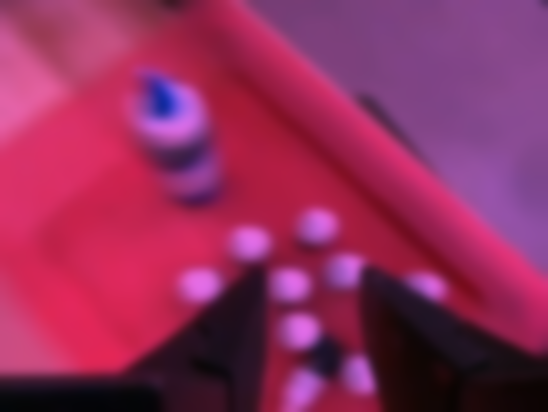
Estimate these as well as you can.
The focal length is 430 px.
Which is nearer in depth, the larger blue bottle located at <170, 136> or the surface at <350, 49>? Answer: The larger blue bottle located at <170, 136>.
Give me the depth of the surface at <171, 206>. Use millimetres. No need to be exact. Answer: Around 273 millimeters.
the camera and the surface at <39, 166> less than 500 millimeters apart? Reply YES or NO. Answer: YES.
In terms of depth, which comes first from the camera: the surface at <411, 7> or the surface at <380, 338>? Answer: The surface at <380, 338>.
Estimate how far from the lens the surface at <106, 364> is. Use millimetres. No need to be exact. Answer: Around 244 millimeters.
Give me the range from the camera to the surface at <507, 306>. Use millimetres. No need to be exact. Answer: Around 227 millimeters.
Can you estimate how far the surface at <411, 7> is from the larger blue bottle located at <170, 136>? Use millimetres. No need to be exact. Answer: Around 1404 millimeters.
